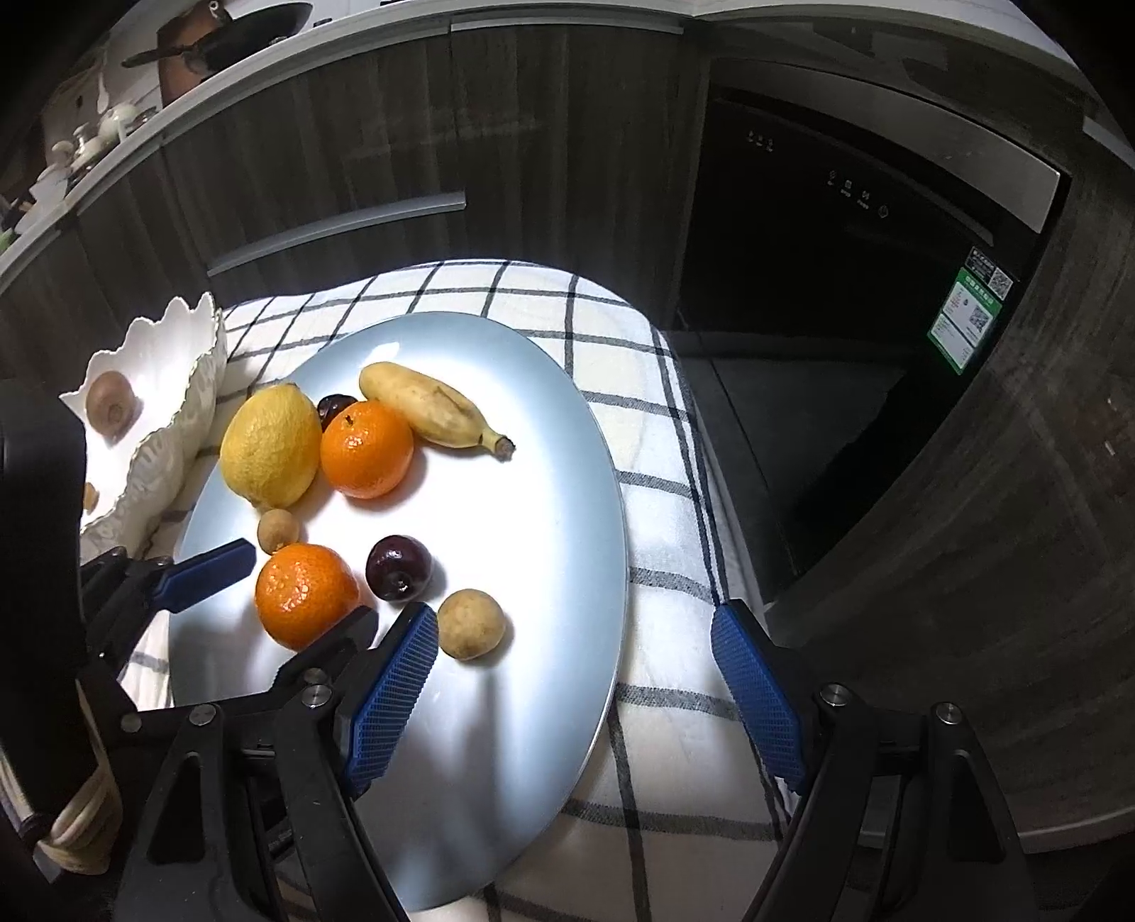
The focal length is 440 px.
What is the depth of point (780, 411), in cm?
50.9
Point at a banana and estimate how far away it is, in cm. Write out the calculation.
Position in the image: (435, 411)
Edges: (421, 436), (452, 388)
Size in pixels = √((452 - 421)² + (436 - 388)²) = 57 px
Real size ≈ 2.8 cm
Depth = focal length × real size / size in pixels = 440 × 2.8 / 57 = 21.6 cm
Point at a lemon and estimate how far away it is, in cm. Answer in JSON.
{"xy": [269, 446], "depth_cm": 16.6}
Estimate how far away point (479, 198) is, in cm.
63.5
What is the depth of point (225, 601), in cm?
16.4
